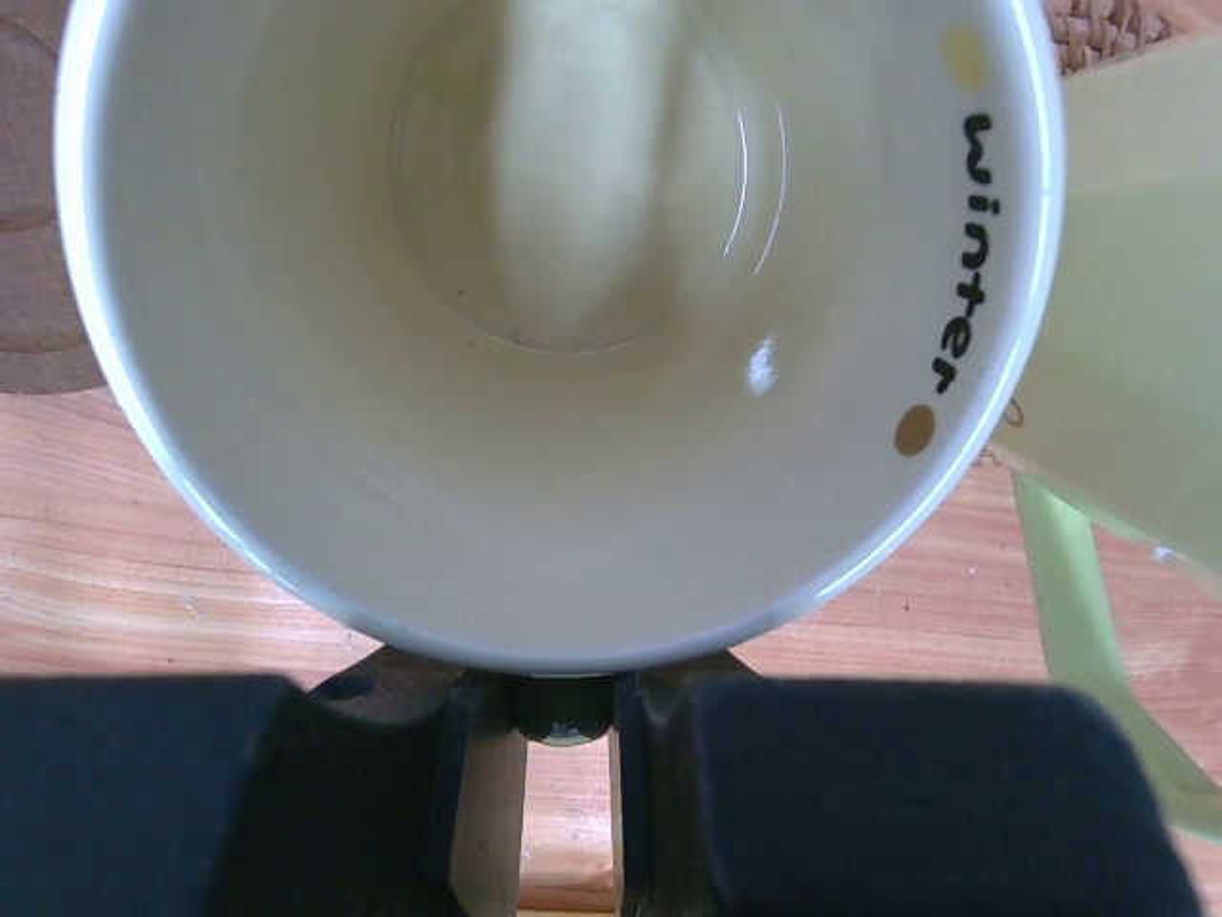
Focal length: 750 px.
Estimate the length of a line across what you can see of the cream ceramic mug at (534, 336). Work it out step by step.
Actual span ~ 9.0 cm
Edges: (92, 336), (1032, 336)
Span in the image = 1032 - 92 = 940 px
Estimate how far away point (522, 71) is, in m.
0.145
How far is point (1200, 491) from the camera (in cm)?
8.3
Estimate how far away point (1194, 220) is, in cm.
8.0
